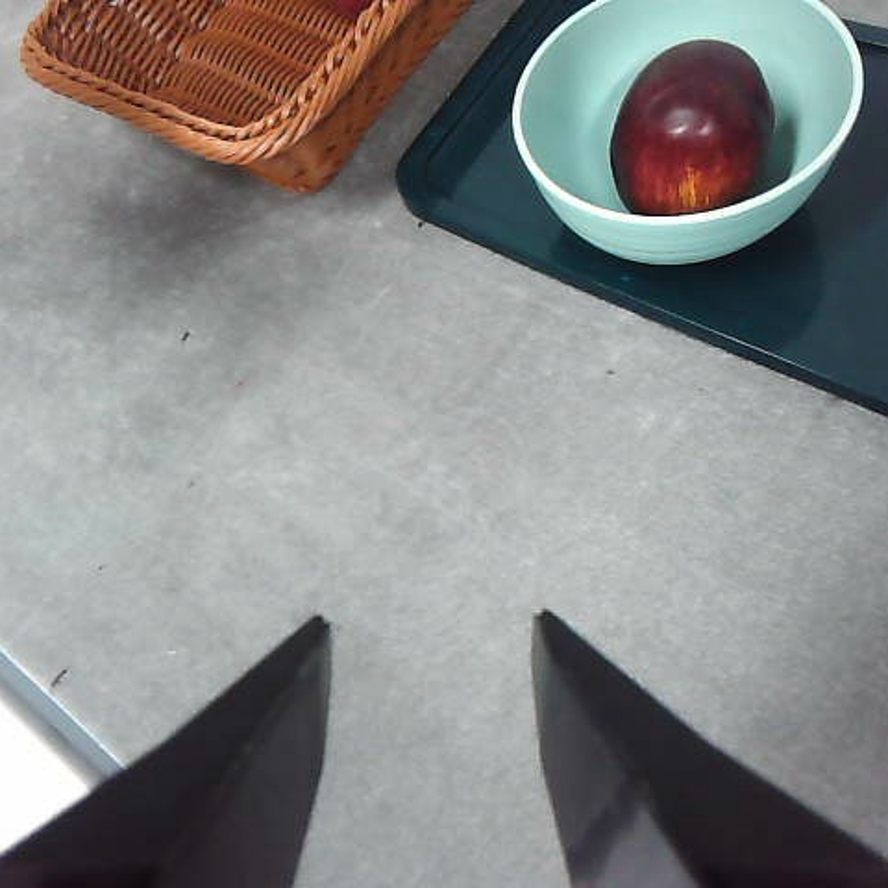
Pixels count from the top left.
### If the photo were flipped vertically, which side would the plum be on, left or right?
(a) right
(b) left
a

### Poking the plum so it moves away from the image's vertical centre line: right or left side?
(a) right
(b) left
b

